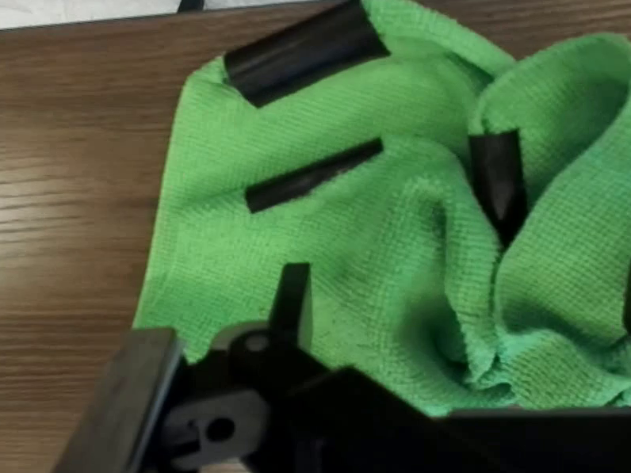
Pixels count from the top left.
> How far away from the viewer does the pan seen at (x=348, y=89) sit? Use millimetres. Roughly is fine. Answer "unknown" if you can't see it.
unknown
> Give the pixel coordinates of the towel. Answer "unknown" if you can't see it.
(x=342, y=121)
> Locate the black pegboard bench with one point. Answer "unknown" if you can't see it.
unknown
